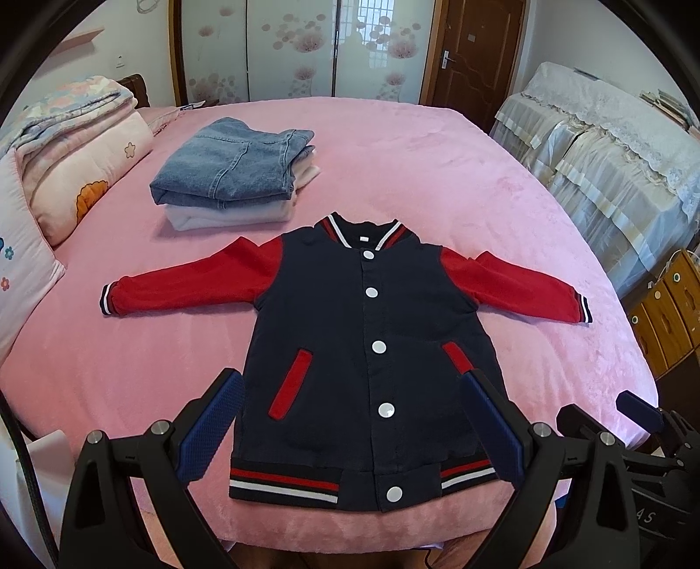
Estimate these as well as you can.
Of the spot at pixel (495,359) and the spot at pixel (421,238), which has the smaller depth? Format: JSON
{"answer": "spot at pixel (495,359)"}
How far into the scene is the pink bed located at (438,166), counting from the camera in centimeters? Format: JSON
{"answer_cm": 64.9}
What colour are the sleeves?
Red
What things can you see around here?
I can see a buttoned jacket, a stack of folded clothes, a bed with pillows, a brown door, sliding panels with a floral pattern, a lace-covered piece of furniture and two gripper arms.
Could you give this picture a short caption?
Varsity-style jacket laid out on a bed
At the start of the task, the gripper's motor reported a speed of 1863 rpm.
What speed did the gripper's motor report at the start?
1863 rpm
